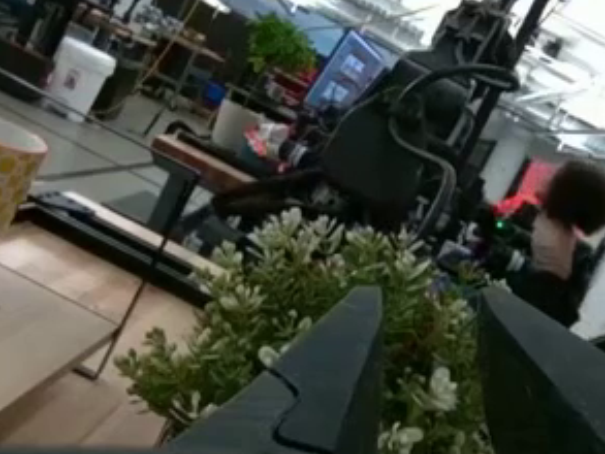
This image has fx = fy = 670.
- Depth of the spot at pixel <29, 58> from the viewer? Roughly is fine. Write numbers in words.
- Four hundred ninety-five centimetres.
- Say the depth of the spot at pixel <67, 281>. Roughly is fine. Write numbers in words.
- Sixty-nine centimetres.
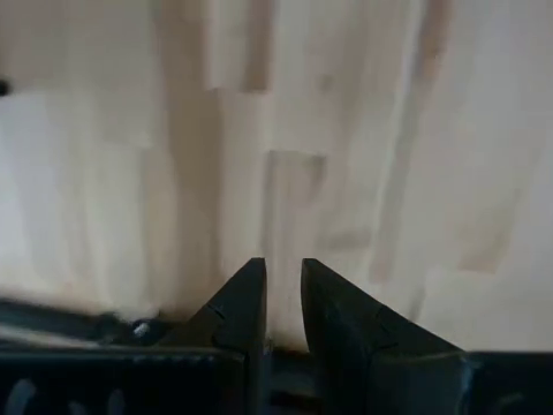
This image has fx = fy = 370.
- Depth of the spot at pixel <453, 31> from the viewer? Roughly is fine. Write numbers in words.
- Twenty-three centimetres.
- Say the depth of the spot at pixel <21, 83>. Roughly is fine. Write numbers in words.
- Twenty-seven centimetres.
